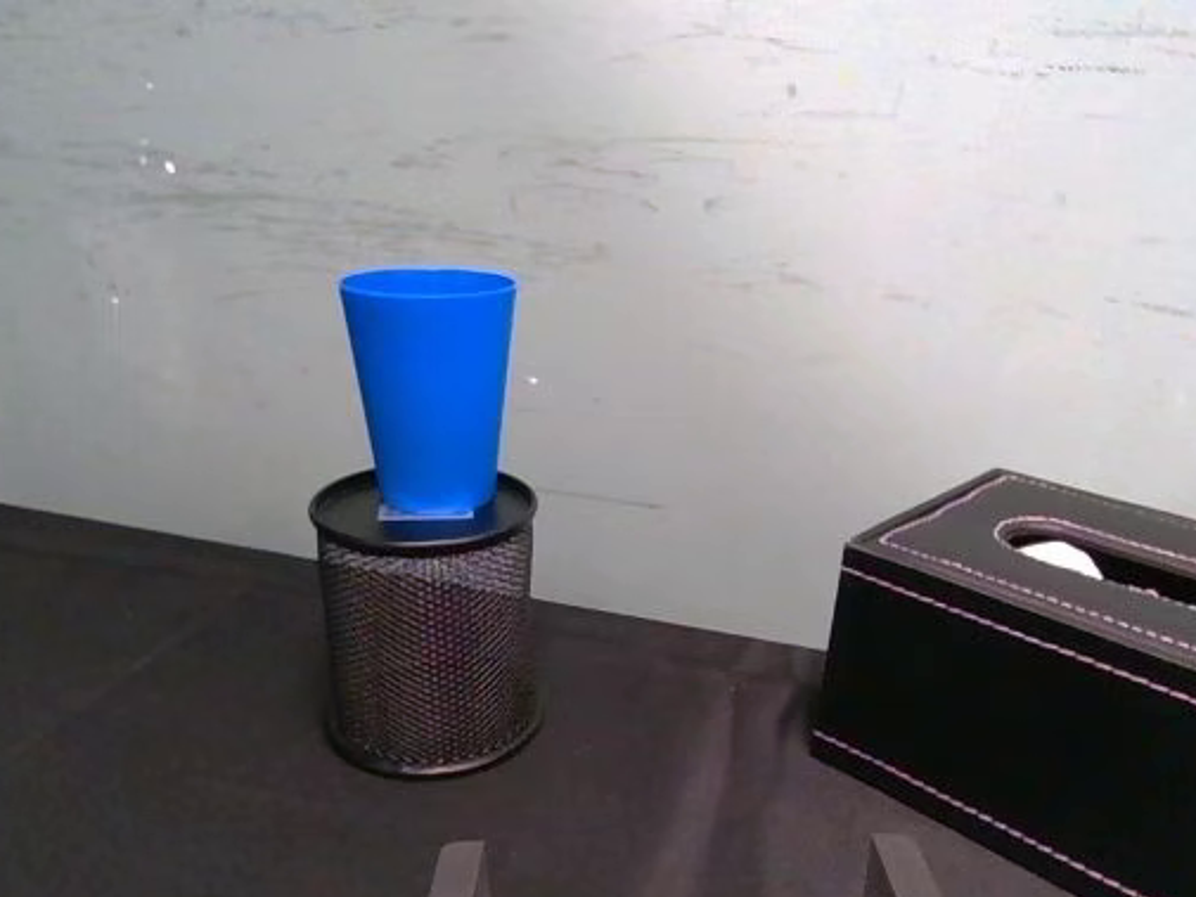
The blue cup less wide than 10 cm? Yep.
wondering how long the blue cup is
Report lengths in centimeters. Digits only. 9.3
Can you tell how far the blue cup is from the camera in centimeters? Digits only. 30.9
